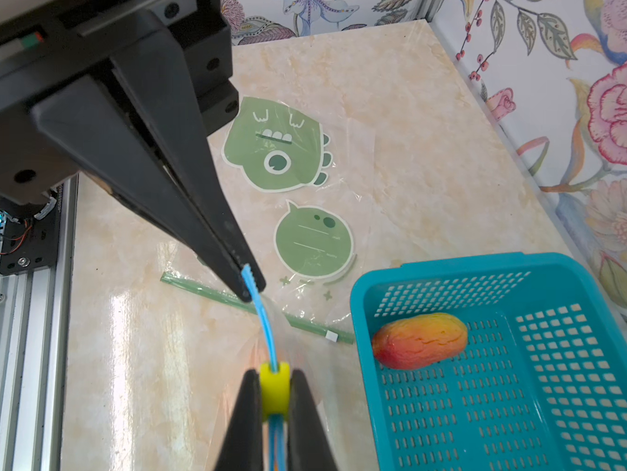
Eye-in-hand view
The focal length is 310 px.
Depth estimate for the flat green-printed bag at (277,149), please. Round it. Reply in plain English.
It's about 51 centimeters away.

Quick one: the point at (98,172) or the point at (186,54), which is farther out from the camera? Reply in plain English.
The point at (186,54), it's more distant.

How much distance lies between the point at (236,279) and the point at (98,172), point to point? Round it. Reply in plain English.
Straight line: 5 centimeters.

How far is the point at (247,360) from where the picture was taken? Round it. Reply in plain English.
39 centimeters.

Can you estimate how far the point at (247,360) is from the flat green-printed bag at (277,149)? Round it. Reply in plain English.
Roughly 31 centimeters in a straight line.

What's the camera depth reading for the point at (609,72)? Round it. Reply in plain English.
I'd estimate 43 centimeters.

